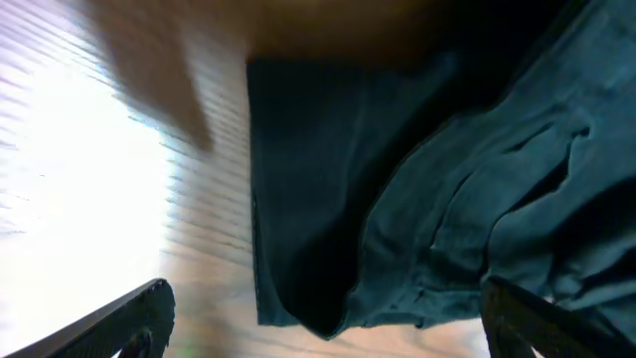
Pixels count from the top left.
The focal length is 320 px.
With respect to the gripper, is the black garment seen at column 504, row 203 located on the left or on the right? The black garment seen at column 504, row 203 lies to the gripper's right.
Estimate how much forward motion is left before the fingertips draw level with the black garment seen at column 504, row 203. The forward offset of the black garment seen at column 504, row 203 from the gripper's fingertips along the gripper's axis is 8.4cm.
